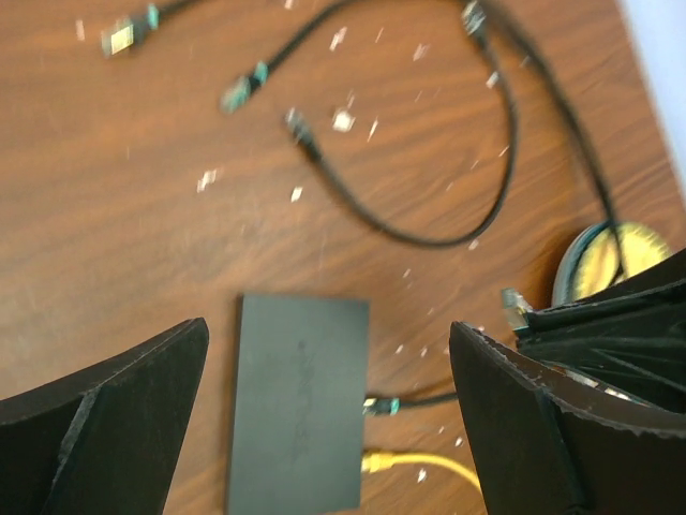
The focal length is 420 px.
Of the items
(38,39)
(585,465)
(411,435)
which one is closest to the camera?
(585,465)

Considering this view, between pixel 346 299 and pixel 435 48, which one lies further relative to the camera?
pixel 435 48

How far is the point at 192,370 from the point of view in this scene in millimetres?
134

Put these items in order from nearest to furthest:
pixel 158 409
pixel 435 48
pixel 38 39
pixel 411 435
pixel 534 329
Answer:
1. pixel 158 409
2. pixel 534 329
3. pixel 38 39
4. pixel 411 435
5. pixel 435 48

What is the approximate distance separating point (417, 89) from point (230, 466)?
1.162 feet

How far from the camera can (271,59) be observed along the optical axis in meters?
0.338

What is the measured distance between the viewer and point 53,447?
0.071 meters

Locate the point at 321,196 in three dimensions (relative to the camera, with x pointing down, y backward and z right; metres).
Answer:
(-0.053, -0.349, -0.024)

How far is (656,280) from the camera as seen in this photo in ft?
0.610

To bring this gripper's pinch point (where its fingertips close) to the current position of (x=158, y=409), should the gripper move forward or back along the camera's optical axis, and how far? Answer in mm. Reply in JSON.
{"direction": "back", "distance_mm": 39}

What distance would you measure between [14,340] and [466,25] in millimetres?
473

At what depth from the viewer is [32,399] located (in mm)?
79

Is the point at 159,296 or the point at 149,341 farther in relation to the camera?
the point at 159,296

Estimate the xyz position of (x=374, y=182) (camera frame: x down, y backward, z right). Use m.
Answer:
(-0.069, -0.370, 0.022)

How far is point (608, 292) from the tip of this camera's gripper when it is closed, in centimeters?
14.4

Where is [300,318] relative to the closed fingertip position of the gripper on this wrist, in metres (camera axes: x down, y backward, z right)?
(0.018, -0.160, -0.028)

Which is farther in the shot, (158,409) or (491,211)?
(491,211)

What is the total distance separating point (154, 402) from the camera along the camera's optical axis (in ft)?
0.354

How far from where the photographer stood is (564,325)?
0.215 m

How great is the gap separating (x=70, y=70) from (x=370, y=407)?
12.87 inches

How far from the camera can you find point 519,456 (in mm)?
90

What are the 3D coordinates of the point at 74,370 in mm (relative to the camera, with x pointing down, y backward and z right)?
(72, -270, -180)

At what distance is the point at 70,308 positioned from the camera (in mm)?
271

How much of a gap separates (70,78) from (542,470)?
1.129 feet

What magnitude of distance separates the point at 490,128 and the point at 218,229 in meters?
0.294

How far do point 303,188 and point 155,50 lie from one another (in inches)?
5.76

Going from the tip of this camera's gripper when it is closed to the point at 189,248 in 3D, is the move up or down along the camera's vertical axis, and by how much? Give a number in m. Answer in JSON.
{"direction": "up", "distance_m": 0.033}
